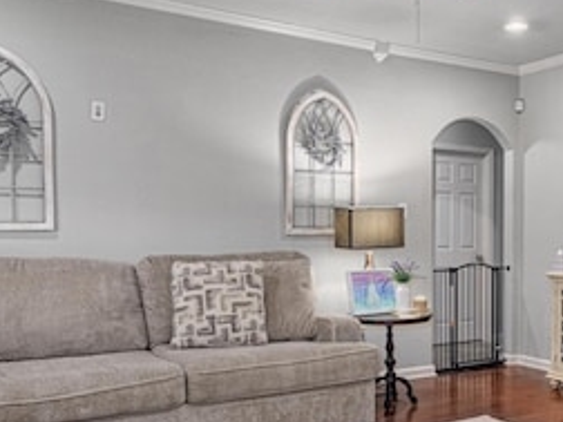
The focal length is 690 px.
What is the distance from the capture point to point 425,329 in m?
5.32

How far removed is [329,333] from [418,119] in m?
2.11

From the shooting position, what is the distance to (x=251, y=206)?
4712 mm

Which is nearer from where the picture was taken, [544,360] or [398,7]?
[398,7]

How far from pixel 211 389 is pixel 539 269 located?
3349 mm

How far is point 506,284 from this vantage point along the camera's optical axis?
231 inches

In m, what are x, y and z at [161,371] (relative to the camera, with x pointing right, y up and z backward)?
(-0.55, -0.78, -3.36)

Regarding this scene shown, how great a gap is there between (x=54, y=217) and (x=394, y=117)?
2.51 meters

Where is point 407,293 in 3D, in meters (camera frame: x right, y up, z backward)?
(0.92, -0.60, -4.85)

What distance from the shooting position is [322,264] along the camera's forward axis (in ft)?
16.1

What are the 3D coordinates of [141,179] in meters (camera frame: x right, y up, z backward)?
(-0.83, 0.18, -4.43)

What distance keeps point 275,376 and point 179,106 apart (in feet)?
6.25

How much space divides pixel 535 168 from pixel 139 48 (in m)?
3.26

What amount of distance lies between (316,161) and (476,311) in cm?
234

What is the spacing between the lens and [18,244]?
13.6ft

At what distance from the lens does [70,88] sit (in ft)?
14.1

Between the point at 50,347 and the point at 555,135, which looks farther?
the point at 555,135

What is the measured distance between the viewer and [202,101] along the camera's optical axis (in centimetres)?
461

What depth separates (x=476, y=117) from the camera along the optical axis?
18.5ft

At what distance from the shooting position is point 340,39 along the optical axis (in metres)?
5.03

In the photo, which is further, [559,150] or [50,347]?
[559,150]
